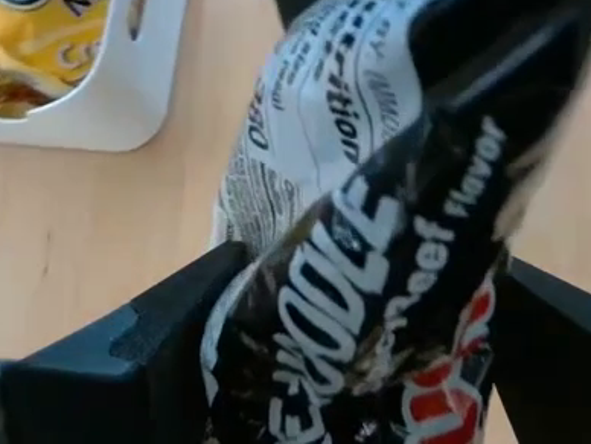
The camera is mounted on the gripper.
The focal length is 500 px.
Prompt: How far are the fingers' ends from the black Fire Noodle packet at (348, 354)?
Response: 1.7 in

